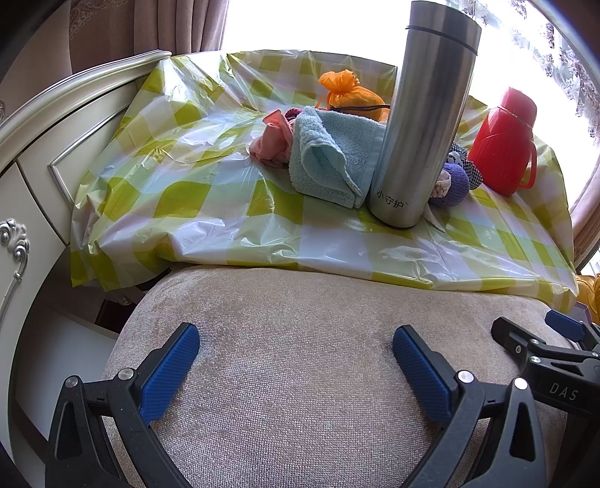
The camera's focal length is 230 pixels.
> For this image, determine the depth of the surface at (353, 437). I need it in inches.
2.8
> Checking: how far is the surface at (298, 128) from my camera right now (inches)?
8.0
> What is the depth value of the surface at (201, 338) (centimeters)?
11.3
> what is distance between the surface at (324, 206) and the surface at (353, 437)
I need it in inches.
8.2
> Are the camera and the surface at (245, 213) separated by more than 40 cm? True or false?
False
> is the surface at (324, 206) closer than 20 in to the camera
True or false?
True
